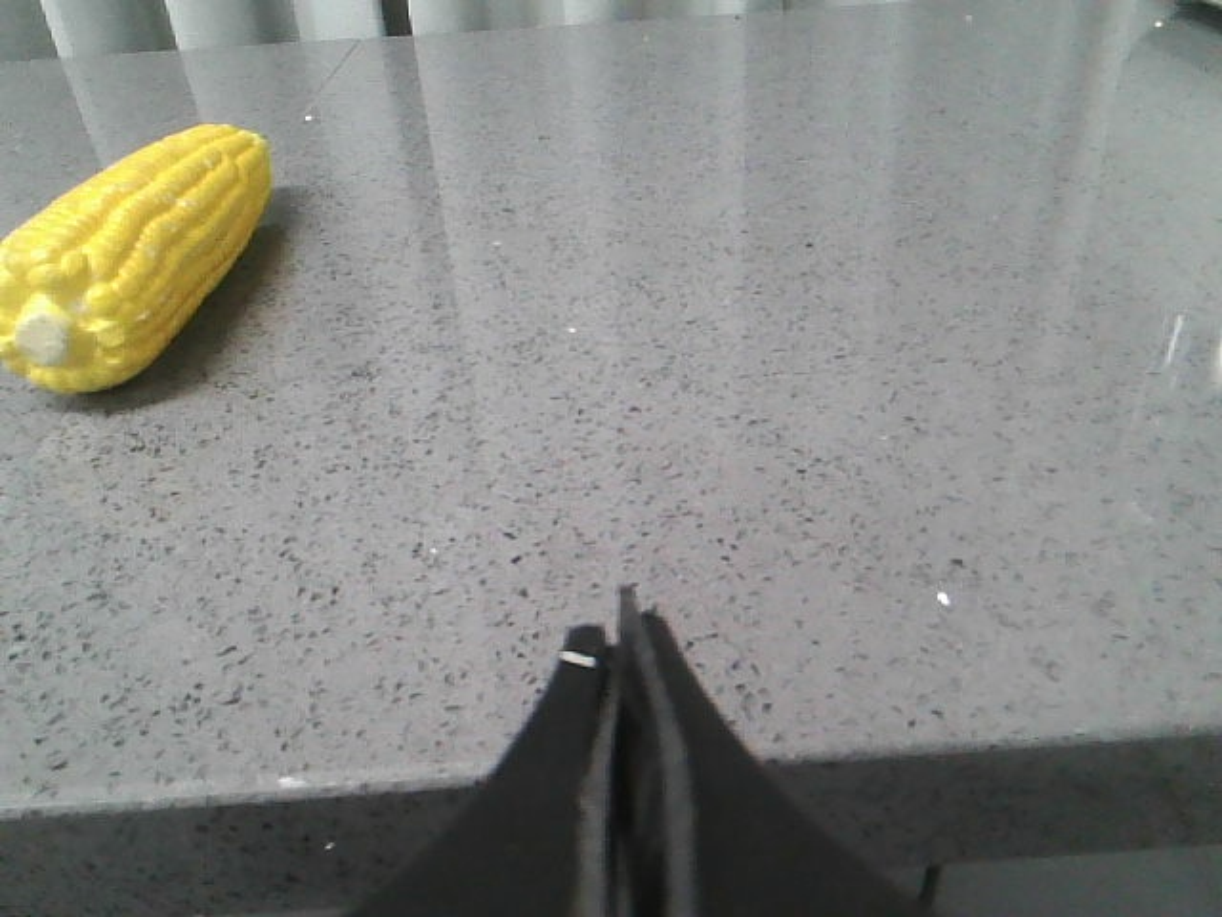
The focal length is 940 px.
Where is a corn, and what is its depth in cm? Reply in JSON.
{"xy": [107, 272], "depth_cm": 26.0}
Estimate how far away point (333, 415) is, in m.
0.267
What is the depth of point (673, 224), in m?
0.370
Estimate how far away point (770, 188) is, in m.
0.395
